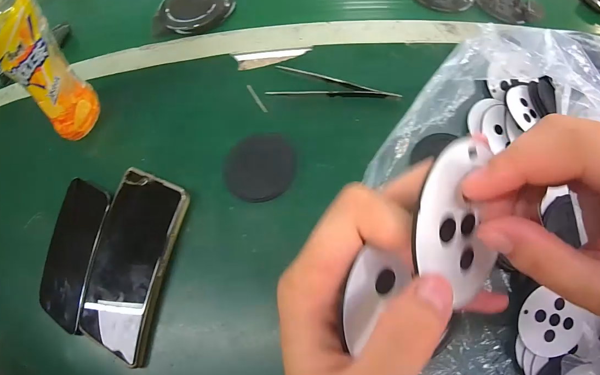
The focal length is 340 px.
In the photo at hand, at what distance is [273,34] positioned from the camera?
355mm

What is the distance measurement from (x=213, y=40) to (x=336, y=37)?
0.477ft

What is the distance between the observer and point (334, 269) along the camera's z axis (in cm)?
10.3

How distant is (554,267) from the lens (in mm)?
86

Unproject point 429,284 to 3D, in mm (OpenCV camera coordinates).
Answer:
(38, 31, 95)

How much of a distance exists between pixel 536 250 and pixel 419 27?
327mm

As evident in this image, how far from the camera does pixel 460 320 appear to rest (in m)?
0.220

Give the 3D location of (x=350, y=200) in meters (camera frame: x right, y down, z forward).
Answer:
(0.016, 0.004, 0.104)

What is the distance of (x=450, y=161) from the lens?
0.342ft

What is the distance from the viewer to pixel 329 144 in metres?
0.280

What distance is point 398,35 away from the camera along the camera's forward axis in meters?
0.335

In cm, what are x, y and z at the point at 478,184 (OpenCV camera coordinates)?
(5.6, 0.0, 9.7)

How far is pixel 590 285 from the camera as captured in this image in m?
0.082

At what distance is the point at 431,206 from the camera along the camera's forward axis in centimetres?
10.0
